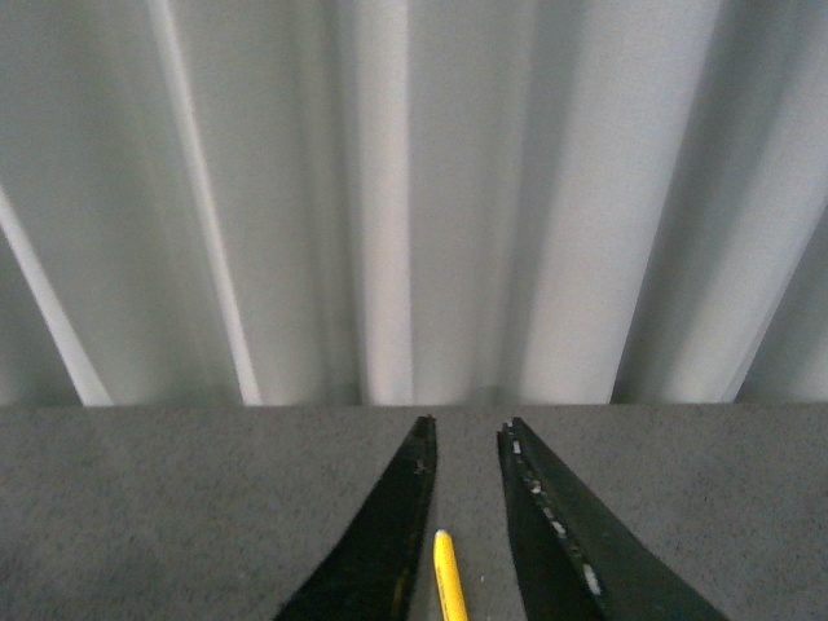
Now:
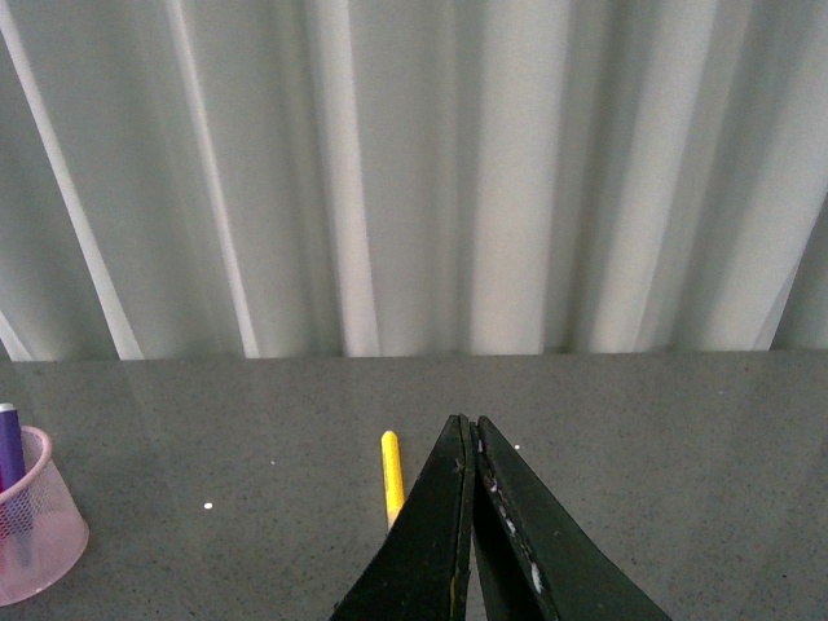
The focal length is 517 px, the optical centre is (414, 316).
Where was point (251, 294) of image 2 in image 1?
[254, 334]
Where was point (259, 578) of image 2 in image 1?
out of view
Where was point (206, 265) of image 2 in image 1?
[193, 291]
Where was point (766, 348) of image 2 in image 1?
out of view
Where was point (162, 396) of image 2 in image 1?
[139, 466]
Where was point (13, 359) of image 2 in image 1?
out of view
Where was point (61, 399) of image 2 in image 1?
[3, 469]
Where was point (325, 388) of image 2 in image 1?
[350, 457]
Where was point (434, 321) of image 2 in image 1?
[477, 361]
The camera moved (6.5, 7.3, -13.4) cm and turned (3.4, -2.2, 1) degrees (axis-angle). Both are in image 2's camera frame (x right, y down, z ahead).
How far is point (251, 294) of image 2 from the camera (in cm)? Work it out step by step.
Match in image 1: (254, 334)
Lens distortion: small
Without the rotation = (254, 334) rotated by (-3.4, 2.2, -1) degrees = (276, 367)
Parallax in y = 367 - 294 = 73 px
Pixels from centre = 367 - 316 = 51 px
Depth = (focal length * move down - pixels from centre * move ahead) / parallax = (517 * 7.3 - 51 * (-13.4)) / 73 = (3774.1 - (-683.4)) / 73 = 4457.5 / 73 = 61.1 cm
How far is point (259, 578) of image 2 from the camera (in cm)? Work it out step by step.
Match in image 1: out of view, so can't triangulate
Depth by eye ≈ 39.0 cm
